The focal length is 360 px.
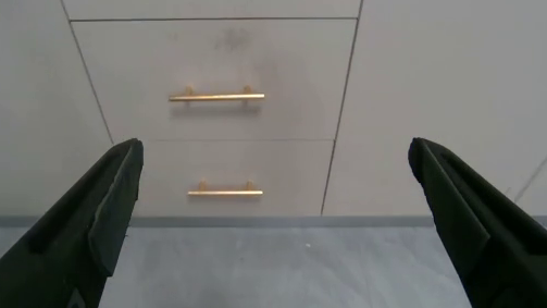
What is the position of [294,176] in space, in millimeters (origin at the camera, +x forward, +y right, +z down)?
(761, 43, 49)

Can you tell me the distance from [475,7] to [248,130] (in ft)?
1.306

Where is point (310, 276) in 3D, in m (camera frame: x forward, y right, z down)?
(0.822, 0.084, 0.286)

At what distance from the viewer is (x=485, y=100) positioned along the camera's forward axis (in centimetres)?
63.5

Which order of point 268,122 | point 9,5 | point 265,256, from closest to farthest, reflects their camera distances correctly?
point 9,5
point 268,122
point 265,256

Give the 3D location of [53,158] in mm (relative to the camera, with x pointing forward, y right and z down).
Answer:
(707, -461, 9)

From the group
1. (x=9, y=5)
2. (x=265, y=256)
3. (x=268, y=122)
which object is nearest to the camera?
(x=9, y=5)

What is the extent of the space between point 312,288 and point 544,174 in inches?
22.08

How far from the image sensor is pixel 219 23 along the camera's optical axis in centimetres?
50.6

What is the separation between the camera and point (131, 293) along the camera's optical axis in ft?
2.598

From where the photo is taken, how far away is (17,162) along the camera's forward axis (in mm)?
714

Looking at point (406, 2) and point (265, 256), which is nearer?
point (406, 2)

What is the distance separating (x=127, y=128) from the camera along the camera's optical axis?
25.50 inches

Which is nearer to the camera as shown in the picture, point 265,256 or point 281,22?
point 281,22

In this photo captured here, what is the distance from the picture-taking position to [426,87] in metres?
0.609

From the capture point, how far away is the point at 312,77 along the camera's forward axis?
0.582 metres

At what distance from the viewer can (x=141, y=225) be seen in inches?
35.55

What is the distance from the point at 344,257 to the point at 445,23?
548mm

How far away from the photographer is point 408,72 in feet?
1.916

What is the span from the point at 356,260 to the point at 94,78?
2.228 feet

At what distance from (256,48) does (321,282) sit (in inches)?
21.72

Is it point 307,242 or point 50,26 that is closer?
point 50,26

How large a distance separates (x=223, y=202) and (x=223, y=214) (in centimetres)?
4.9
